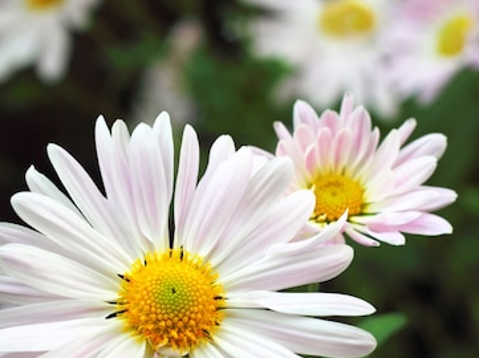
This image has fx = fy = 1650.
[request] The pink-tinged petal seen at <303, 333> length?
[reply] ~2.3 cm
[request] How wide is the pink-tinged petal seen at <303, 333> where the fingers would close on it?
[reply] ~0.5 cm
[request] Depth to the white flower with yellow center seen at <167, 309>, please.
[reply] ~26.3 cm
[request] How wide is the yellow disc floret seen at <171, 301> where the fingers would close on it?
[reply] ~1.6 cm
